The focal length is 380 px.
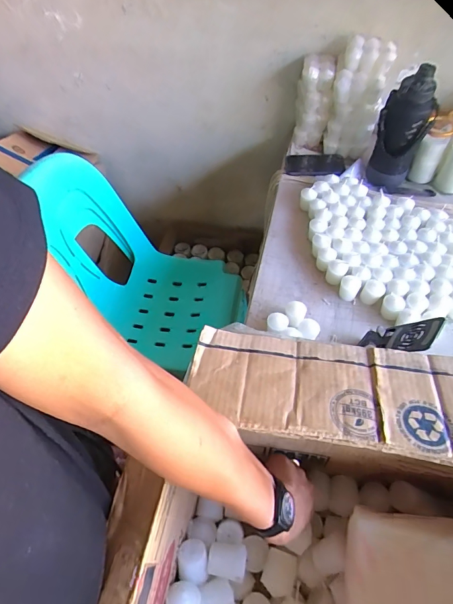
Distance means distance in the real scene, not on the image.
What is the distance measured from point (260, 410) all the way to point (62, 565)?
184mm

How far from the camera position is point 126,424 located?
23.8 cm

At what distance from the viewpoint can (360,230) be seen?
0.850 meters

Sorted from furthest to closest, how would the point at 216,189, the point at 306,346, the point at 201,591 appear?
the point at 216,189, the point at 201,591, the point at 306,346

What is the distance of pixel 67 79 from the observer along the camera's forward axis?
1216mm

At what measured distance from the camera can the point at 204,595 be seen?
17.74 inches

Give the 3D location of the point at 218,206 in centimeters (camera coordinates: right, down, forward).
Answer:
(-3.0, -37.1, 147.8)

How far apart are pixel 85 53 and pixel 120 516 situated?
127.8 centimetres

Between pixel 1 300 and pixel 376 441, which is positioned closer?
pixel 1 300

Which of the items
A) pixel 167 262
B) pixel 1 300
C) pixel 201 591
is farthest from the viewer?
pixel 167 262

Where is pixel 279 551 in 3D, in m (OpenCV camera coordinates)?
(0.067, 0.318, 0.483)

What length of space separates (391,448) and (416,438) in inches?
0.94

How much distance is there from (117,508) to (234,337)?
7.80 inches

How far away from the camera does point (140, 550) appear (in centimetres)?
31.1

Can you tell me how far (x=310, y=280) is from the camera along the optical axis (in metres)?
0.815

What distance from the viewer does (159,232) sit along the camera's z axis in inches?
65.27

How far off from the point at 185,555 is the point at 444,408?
341mm

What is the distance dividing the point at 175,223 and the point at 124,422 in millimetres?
1434

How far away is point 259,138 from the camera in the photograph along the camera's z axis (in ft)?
3.819

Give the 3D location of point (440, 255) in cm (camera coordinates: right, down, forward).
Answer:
(45.6, -9.9, 80.6)

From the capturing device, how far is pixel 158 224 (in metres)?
1.630

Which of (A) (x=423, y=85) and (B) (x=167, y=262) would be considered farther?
(B) (x=167, y=262)
